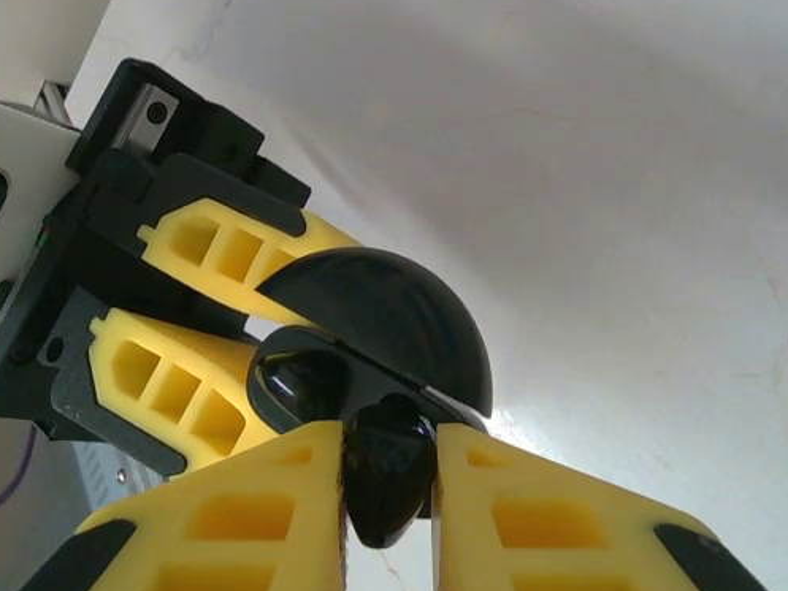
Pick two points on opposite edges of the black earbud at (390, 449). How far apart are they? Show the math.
Actual span ≈ 2.2 cm
Edge pixels: (390, 395), (390, 545)
Span in the image = 545 − 395 = 150 px
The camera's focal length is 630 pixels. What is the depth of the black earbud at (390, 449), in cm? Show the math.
Distance = focal length × actual span / span in the image = 630 × 2.2 / 150 = 9.2 cm
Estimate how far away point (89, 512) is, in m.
0.43
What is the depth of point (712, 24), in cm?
20.8
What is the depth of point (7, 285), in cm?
15.5
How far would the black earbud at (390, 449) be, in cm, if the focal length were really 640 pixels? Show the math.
Distance = focal length × actual span / span in the image = 640 × 2.2 / 150 = 9.4 cm
